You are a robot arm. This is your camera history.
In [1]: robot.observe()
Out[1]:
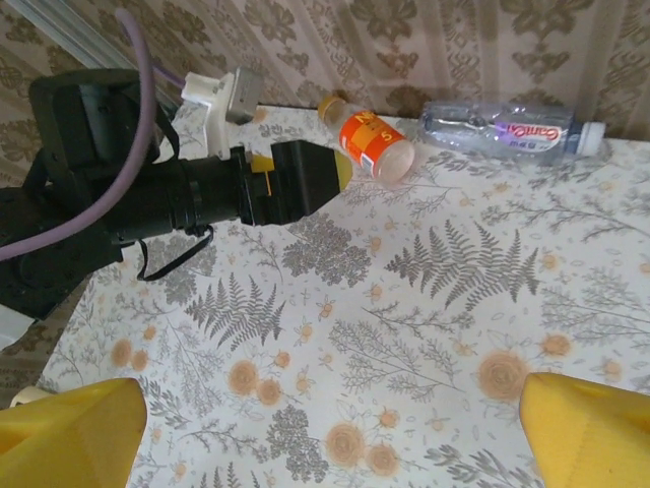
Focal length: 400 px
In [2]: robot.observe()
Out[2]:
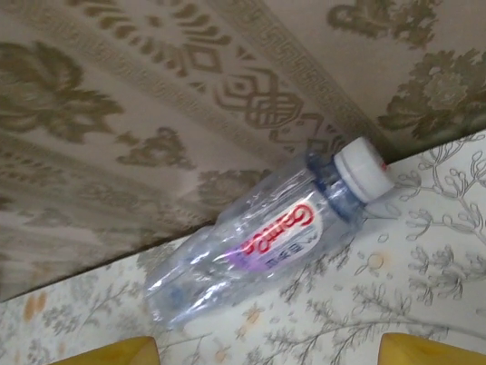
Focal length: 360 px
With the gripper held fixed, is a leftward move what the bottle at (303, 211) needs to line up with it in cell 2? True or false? True.
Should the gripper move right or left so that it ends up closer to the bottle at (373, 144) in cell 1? right
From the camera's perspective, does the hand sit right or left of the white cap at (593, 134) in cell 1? left
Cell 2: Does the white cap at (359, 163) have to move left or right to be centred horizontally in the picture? left
